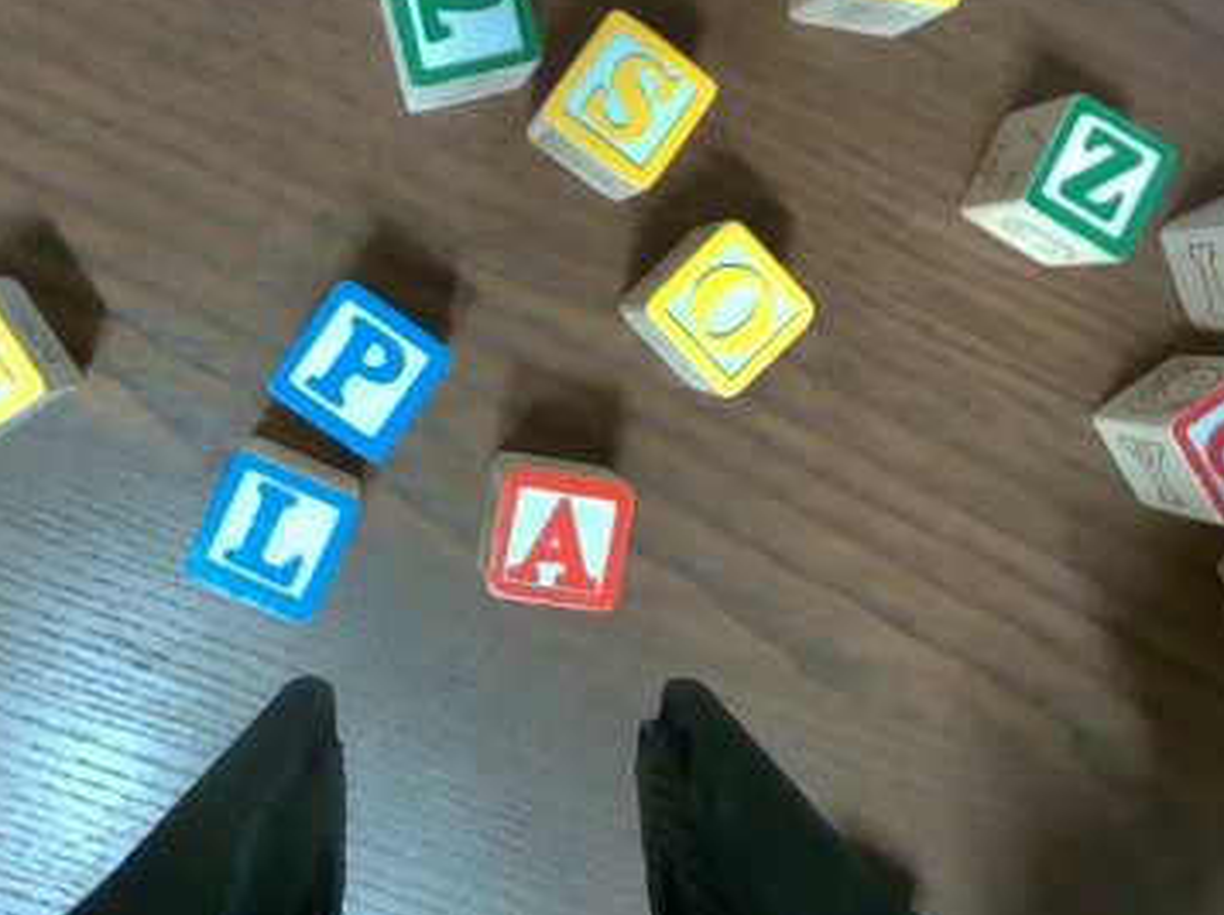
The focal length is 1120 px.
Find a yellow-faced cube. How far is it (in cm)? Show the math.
Position in the image: (632, 94)
Edges: (571, 70), (678, 150)
Apparent size = √((678 - 571)² + (150 - 70)²) = 134 px
True size ≈ 3.0 cm
Depth = focal length × true size / apparent size = 1120 × 3.0 / 134 = 25.1 cm
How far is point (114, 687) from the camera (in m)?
0.271
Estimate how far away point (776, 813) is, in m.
0.069
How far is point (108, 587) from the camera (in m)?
0.270
